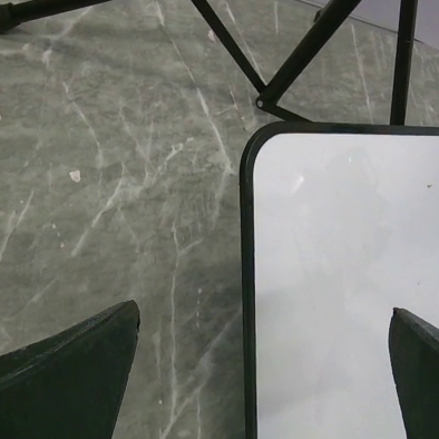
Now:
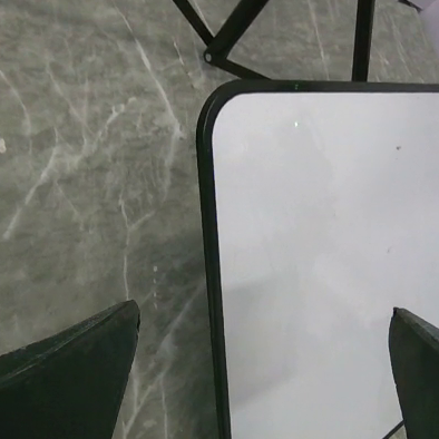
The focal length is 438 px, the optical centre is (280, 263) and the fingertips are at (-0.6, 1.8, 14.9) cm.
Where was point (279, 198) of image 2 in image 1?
[313, 227]
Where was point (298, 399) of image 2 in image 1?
[324, 420]
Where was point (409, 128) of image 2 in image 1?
out of view
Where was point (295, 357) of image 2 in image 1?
[324, 377]
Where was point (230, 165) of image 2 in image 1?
[268, 194]
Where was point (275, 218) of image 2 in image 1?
[309, 245]
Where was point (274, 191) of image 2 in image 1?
[308, 219]
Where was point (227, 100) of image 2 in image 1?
[268, 139]
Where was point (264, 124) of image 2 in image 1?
[302, 161]
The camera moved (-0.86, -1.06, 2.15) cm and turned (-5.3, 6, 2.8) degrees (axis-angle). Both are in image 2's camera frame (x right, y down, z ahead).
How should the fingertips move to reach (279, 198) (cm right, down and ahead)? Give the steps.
In image 1: (313, 227)
Lens distortion: small
Corrected for the turn = (313, 227) rotated by (5.3, -6, -2.8) degrees = (264, 185)
Shift in x = 264 - 279 = -15 px
Pixels from centre = 264 - 280 = -16 px
Depth = (focal length * move right - pixels from centre * move ahead) / shift = (438 * (-0.86) - (-16) * 2.15) / (-15) = (-376.68 - (-34.4)) / (-15) = -342.28 / (-15) = 22.8 cm
Right of the camera = (x - centre x) * depth / focal length = (279 - 280) * 22.8 / 438 = -0.1 cm
Down from the camera = (y - centre y) * depth / focal length = (198 - 263) * 22.8 / 438 = -3.4 cm
Offset = (right, down, depth) - fingertips = (-0.1, -3.4, 22.8) - (-0.6, 1.8, 14.9) = (0.5, -5.2, 7.9) cm
Between the fingers? no
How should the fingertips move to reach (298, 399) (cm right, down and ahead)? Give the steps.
In image 1: (324, 420)
Lens distortion: small
Corrected for the turn = (324, 420) rotated by (5.3, -6, -2.8) degrees = (284, 374)
Shift in y = 374 - 399 = -25 px
Pixels from centre = 374 - 263 = 111 px
Depth = (focal length * move down - pixels from centre * move ahead) / shift = (438 * (-1.06) - 111 * 2.15) / (-25) = (-464.28 - 238.65) / (-25) = -702.93 / (-25) = 28.1 cm
Right of the camera = (x - centre x) * depth / focal length = (298 - 280) * 28.1 / 438 = 1.2 cm
Down from the camera = (y - centre y) * depth / focal length = (399 - 263) * 28.1 / 438 = 8.7 cm
Offset = (right, down, depth) - fingertips = (1.2, 8.7, 28.1) - (-0.6, 1.8, 14.9) = (1.8, 6.9, 13.2) cm
Between the fingers? no
